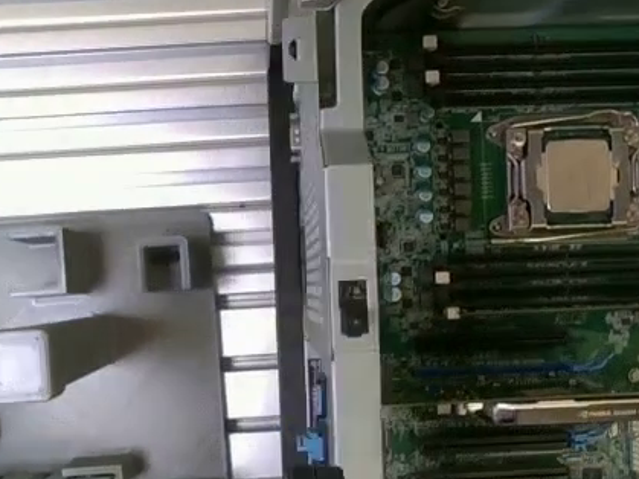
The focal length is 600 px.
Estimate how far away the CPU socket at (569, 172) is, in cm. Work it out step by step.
Actual span ≈ 7.2 cm
Opposite edges: (565, 116), (574, 237)
Span in pixels = √((574 - 565)² + (237 - 116)²) = 121 px
Depth = focal length × actual span / span in pixels = 600 × 7.2 / 121 = 35.7 cm
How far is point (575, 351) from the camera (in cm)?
36.1
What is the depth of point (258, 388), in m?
0.381
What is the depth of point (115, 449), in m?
0.372
